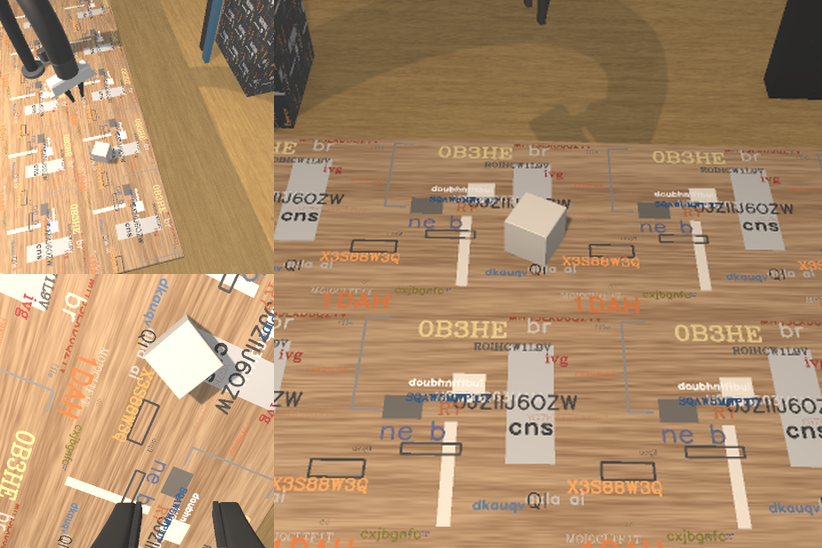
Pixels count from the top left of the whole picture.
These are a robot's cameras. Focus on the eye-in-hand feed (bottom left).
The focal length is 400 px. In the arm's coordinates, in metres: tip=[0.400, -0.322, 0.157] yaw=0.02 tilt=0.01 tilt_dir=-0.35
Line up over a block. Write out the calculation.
Block: at (183, 357)
Spot straight below the gripper: (174, 347)
Offset right in the picture ≈ 0.008 m
Offset up in the picture ≈ -0.009 m
Picture right, in the arm's axes = (cos(yaw), sin(yaw)) = (cos(0.02), sin(0.02)) = (1.000, 0.020)
Picture up, in the arm's axes = (-sin(yaw), cos(yaw)) = (-0.020, 1.000)
Move = offset right × picture right + offset up × picture up = 0.008 × (1.000, 0.020) + (-0.009) × (-0.020, 1.000) = (0.008, -0.009) m
Goal = tip + move = (0.400, -0.322) + (0.008, -0.009) = (0.408, -0.331) m
Length of the move = √(0.008² + (-0.009)²) = 0.012 m
Lined up already (within 0.02 m)? 0.012 < 0.02, so yes
